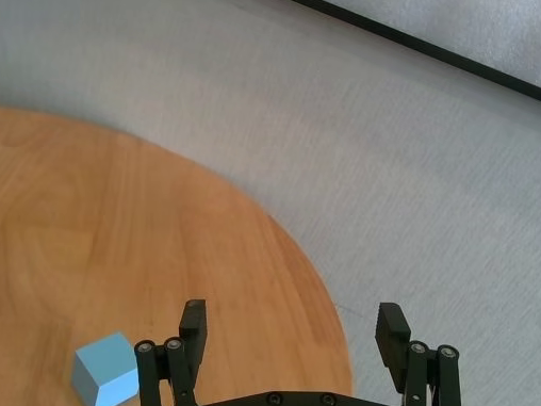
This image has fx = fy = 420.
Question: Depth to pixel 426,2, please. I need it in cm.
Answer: Roughly 42.0 centimetres.

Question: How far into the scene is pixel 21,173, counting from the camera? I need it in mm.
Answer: Roughly 427 millimetres.

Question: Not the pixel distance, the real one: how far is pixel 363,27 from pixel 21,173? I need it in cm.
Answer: Roughly 38.6 centimetres.

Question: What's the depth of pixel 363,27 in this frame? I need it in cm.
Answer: Roughly 43.7 centimetres.

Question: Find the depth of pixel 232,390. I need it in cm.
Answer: Roughly 29.7 centimetres.

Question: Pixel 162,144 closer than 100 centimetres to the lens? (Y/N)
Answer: Y.

